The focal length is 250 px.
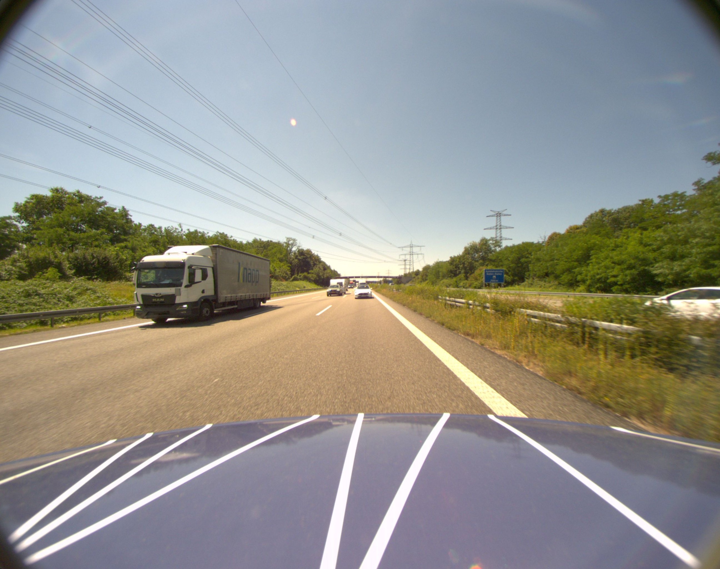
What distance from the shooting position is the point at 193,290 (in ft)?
36.4

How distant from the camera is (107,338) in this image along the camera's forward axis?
8989mm

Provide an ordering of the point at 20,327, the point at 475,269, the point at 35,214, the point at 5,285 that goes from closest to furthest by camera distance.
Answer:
the point at 20,327
the point at 5,285
the point at 35,214
the point at 475,269

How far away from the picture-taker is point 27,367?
224 inches

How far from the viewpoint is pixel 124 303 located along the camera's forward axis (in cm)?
1739

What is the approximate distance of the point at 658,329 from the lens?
382 centimetres

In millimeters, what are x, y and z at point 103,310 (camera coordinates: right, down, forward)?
(-13362, 1214, 13076)

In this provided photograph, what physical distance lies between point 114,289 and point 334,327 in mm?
20361

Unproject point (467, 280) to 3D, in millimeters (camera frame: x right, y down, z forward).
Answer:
(26706, -1631, 63391)

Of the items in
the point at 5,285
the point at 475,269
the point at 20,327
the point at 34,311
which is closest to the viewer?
the point at 20,327

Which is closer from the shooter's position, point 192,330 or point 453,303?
point 192,330

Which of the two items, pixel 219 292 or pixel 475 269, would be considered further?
pixel 475 269

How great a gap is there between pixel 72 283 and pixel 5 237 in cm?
2866

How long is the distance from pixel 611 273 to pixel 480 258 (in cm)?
3378

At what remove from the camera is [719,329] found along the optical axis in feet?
11.0

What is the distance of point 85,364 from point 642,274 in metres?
42.7

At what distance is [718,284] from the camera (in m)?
20.8

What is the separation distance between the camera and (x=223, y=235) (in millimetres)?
60378

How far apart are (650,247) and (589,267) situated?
22.0 ft

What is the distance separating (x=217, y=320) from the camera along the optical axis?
13113 mm

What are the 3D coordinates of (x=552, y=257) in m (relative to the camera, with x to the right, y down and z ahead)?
(35.60, -5.54, 47.02)

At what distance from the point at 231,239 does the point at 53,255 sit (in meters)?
46.2

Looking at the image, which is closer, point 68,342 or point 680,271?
point 68,342
